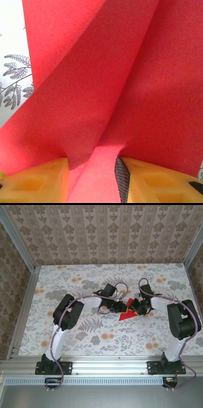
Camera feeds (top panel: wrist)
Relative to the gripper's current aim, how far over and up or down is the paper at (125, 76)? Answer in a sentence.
I'd say 0.013 meters to the right and 0.051 meters up.

